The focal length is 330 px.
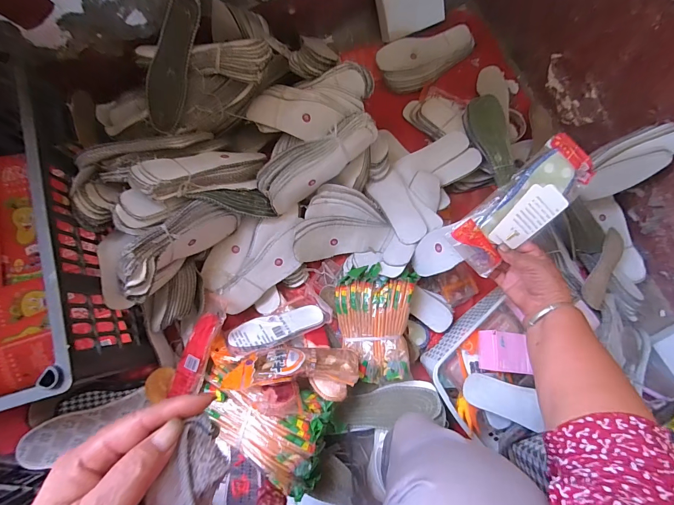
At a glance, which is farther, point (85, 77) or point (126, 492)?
point (85, 77)

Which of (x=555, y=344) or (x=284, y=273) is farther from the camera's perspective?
(x=284, y=273)

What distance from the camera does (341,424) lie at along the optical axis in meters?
0.597

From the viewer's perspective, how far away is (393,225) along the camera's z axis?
0.651 m

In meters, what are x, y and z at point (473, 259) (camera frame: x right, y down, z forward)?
(0.202, 0.010, 0.493)

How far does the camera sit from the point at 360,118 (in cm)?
59.3

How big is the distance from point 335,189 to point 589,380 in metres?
0.468

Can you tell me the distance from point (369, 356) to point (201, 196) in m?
0.404

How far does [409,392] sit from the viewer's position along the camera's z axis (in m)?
0.608

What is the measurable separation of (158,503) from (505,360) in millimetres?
508

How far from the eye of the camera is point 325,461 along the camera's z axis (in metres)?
0.587

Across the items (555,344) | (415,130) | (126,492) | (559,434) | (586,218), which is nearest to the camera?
(126,492)

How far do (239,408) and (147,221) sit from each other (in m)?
0.338

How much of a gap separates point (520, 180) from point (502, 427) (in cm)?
40.6

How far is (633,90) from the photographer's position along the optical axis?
0.608m

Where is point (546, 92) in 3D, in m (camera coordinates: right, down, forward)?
(0.483, -0.368, 0.771)

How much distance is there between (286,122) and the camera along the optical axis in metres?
0.630

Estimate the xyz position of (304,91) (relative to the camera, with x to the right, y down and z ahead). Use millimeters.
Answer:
(-61, -301, 626)

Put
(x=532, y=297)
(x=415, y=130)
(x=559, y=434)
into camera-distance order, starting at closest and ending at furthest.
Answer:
(x=559, y=434), (x=532, y=297), (x=415, y=130)

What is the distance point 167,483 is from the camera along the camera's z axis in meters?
0.202

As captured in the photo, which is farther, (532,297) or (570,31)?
(570,31)

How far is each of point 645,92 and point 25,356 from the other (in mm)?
1201

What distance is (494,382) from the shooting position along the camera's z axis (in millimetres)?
543
